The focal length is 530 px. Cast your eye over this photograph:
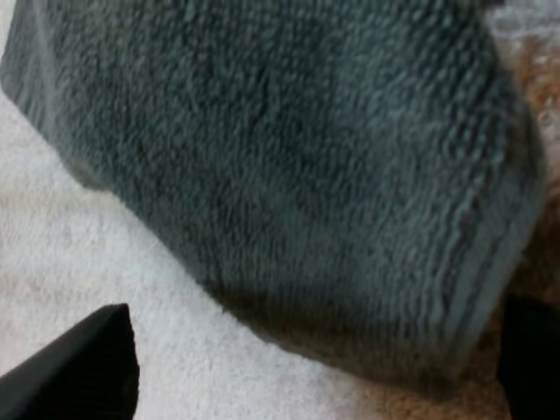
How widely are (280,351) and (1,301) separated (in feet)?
0.658

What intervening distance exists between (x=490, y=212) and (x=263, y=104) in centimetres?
4.3

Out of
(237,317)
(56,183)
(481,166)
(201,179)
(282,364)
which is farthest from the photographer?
(56,183)

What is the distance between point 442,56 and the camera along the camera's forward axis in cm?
7.7

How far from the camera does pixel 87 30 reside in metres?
0.112

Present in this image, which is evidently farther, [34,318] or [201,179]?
[34,318]

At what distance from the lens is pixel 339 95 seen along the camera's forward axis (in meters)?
0.090

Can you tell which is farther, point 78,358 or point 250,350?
point 250,350

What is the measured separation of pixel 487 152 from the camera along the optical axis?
0.078 m

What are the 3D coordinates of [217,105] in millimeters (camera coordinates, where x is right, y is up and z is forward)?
(-13, 22, 102)

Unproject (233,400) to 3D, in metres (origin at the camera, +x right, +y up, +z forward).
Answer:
(-0.019, -0.065, 0.191)

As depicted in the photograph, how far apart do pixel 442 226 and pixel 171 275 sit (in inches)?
5.73

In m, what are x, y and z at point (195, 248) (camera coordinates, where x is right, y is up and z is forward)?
(-0.022, -0.007, 0.127)

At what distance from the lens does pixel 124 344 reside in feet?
0.315

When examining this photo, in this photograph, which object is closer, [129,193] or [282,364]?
[129,193]

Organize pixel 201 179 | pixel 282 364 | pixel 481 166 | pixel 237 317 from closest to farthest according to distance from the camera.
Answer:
pixel 481 166
pixel 201 179
pixel 237 317
pixel 282 364

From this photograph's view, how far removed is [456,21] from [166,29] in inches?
2.08

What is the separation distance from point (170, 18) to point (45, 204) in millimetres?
201

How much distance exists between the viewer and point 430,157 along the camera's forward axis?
82 millimetres

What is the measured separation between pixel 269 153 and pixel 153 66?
2.9cm

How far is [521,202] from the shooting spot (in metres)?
0.081

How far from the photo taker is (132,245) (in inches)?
8.93

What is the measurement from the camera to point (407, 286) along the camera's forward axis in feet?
0.321
